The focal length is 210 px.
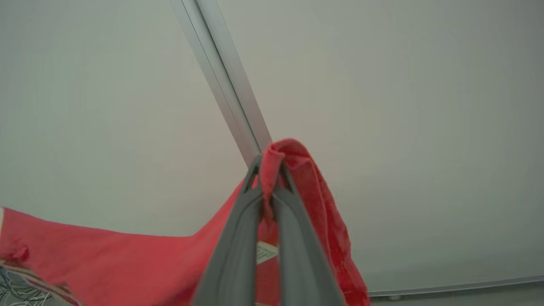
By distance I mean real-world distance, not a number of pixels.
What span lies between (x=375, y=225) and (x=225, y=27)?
1.550ft

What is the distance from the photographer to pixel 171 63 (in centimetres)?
36.0

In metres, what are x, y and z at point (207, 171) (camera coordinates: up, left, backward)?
(-0.046, 0.132, -0.435)

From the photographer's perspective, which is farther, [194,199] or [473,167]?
[194,199]

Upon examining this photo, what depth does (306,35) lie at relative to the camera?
12.44 inches

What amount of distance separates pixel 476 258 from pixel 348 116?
442mm

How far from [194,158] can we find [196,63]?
0.183m

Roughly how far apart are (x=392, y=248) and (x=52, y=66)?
81.1cm

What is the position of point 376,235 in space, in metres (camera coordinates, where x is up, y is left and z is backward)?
(-0.186, -0.229, -0.443)

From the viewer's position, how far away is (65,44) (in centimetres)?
37.6

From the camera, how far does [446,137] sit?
0.343 meters

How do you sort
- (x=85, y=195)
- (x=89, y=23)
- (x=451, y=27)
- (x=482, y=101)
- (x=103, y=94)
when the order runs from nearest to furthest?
(x=451, y=27), (x=482, y=101), (x=89, y=23), (x=103, y=94), (x=85, y=195)

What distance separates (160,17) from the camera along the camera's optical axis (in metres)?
0.336

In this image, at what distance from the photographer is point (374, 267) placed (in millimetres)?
481

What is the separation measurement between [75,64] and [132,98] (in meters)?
0.133

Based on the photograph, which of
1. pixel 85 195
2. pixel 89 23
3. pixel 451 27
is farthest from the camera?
pixel 85 195

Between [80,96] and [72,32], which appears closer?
[72,32]

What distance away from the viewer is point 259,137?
1.295ft

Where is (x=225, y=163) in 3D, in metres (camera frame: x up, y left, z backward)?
(-0.028, 0.092, -0.423)

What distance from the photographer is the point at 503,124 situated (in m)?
0.321

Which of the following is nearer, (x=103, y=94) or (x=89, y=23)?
(x=89, y=23)

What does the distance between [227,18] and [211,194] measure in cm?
33.8

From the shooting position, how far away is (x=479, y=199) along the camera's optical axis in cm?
37.7
